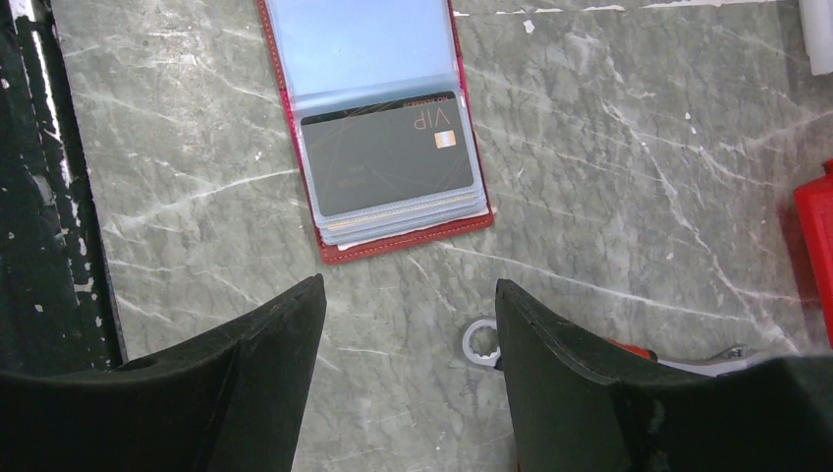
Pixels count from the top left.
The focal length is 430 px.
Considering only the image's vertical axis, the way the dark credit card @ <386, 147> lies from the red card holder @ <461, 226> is up.
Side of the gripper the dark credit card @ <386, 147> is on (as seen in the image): left
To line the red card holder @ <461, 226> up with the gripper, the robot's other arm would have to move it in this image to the left.
